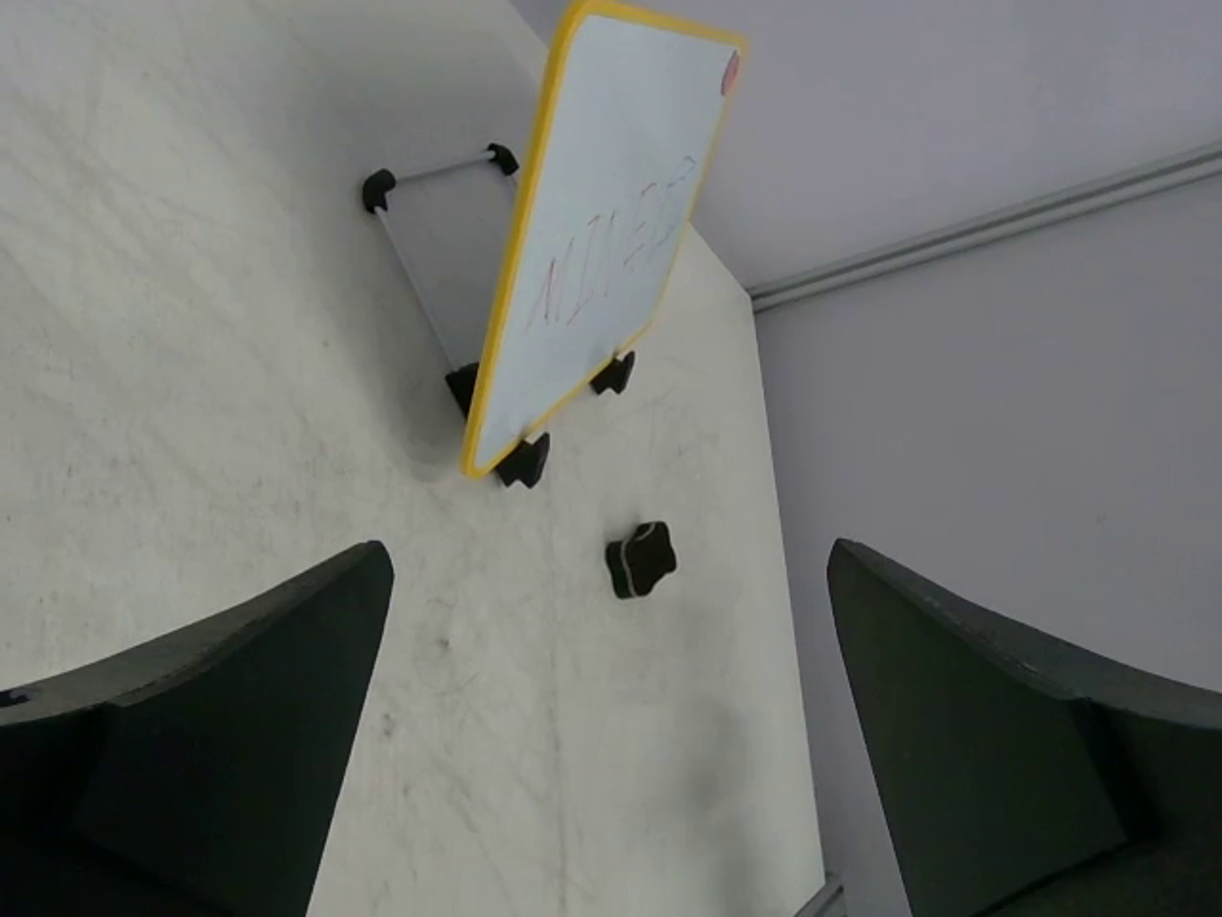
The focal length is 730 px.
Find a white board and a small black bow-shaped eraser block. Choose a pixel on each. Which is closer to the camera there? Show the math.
White board: pixel (638, 85), depth ≈ 33.3 cm
Small black bow-shaped eraser block: pixel (642, 558), depth ≈ 53.6 cm
Depths: 33.3 < 53.6
Closer to the camera: white board
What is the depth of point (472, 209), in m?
0.46
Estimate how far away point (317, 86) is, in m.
0.36
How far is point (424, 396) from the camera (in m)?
0.38
